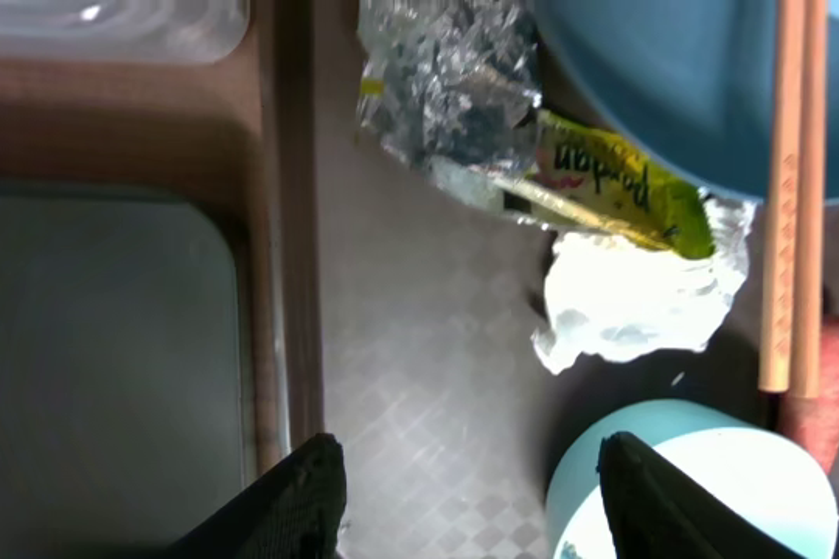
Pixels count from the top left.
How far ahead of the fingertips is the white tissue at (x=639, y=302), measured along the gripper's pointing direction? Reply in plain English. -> Ignoring sideways offset, the white tissue at (x=639, y=302) is ahead of the fingertips along the gripper's pointing direction by 0.089 metres.
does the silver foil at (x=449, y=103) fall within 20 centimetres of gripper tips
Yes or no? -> yes
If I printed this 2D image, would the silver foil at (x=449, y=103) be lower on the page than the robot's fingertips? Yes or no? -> No.
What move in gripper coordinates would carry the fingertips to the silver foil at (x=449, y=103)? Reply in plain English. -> In the end effector's own frame, reaching the silver foil at (x=449, y=103) takes a move of 0.006 metres left, 0.051 metres up and 0.110 metres forward.
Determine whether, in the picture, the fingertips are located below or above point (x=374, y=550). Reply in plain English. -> The fingertips appear above point (x=374, y=550) in the picture.
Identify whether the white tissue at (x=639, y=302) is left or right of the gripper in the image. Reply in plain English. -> Horizontally, the white tissue at (x=639, y=302) is offset from the gripper to the right.
